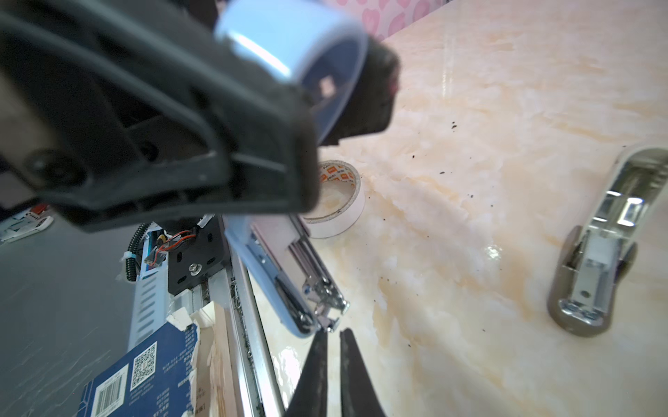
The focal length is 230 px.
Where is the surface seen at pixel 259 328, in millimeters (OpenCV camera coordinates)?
(-65, 100, 208)

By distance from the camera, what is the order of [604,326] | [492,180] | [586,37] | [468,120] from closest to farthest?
[604,326], [492,180], [468,120], [586,37]

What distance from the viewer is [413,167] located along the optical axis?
0.888ft

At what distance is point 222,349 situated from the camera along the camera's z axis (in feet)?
0.631

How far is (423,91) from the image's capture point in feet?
1.189

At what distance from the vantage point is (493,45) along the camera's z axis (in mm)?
386

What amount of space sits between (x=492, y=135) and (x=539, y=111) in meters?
0.062

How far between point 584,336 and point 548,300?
23 mm

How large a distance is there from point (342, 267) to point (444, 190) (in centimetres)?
12.7

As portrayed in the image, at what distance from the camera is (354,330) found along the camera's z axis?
0.601ft

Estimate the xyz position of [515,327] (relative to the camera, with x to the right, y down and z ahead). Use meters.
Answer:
(0.122, 0.074, 0.155)

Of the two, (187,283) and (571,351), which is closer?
(571,351)

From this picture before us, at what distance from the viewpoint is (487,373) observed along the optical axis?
145 mm

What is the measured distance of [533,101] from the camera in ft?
0.912

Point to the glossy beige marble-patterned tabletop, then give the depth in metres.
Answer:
[448, 90], 0.344 metres

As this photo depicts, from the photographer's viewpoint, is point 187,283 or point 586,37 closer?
point 187,283

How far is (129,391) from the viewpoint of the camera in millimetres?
185

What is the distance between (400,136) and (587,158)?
0.180m
